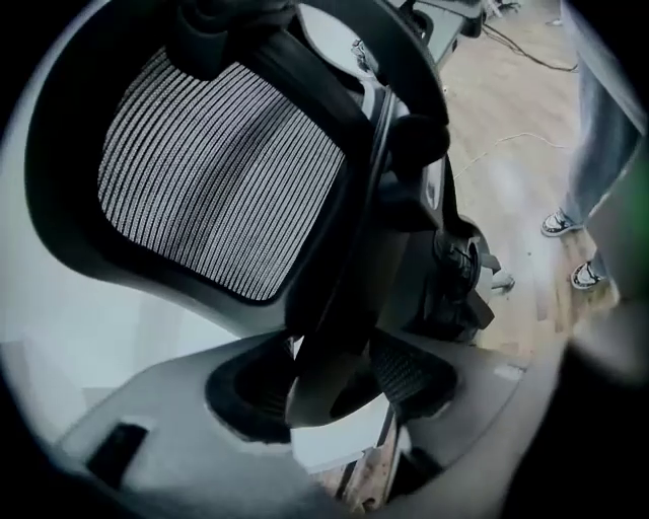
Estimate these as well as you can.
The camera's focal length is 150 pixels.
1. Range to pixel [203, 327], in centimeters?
52.6
